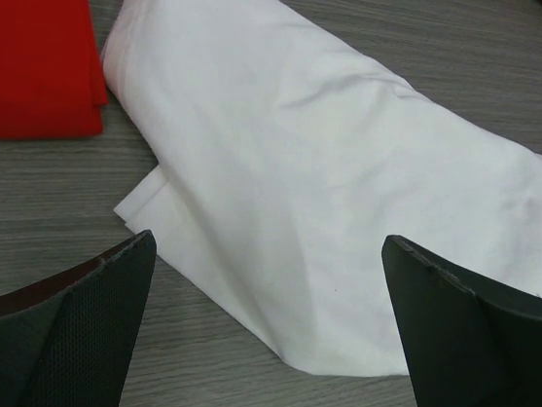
depth at the point at [441, 86] (m): 0.316
depth at the point at [10, 366] (m): 0.070
depth at the point at [335, 46] (m): 0.275
depth at the point at [406, 280] (m): 0.126
depth at the point at [262, 138] (m): 0.236
depth at the point at [272, 202] (m): 0.228
line length the point at [406, 280] to the point at [441, 86] (m): 0.248
the point at [94, 15] z-depth (m): 0.234
